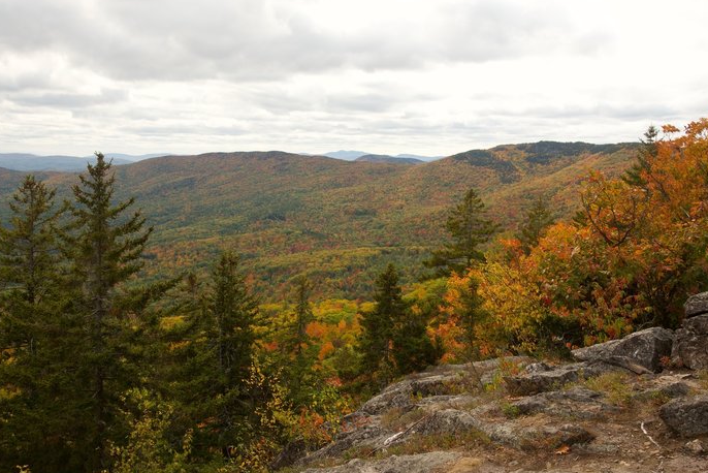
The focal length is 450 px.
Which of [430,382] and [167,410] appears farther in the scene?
[167,410]

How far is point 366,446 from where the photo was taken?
10.9 m

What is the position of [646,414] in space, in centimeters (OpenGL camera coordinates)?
(539, -329, -842)

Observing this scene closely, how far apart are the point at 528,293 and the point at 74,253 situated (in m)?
19.4

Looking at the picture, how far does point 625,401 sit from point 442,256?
33.3 metres

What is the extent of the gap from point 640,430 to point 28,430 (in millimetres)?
20425

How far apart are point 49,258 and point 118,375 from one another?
306 inches

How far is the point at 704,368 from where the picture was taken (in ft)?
32.4

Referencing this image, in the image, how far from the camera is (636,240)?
13.9 metres

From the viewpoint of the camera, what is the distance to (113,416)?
63.5ft

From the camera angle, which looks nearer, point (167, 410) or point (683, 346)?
point (683, 346)

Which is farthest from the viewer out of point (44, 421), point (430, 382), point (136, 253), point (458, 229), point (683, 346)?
point (458, 229)

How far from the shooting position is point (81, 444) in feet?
60.4

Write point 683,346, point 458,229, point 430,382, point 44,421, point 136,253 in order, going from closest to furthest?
1. point 683,346
2. point 430,382
3. point 44,421
4. point 136,253
5. point 458,229

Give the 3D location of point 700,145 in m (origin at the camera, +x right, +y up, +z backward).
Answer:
(14.35, 3.77, -19.23)

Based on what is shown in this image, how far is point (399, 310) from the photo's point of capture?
99.2 ft

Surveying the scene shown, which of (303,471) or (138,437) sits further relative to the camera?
(138,437)

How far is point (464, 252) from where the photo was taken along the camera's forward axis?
40479 millimetres

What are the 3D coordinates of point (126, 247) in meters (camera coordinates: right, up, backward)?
(-10.59, -0.52, -20.58)

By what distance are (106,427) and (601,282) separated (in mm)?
20168

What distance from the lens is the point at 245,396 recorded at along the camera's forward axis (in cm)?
2380

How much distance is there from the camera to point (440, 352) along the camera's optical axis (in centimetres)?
3072

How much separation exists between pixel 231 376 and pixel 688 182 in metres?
22.8
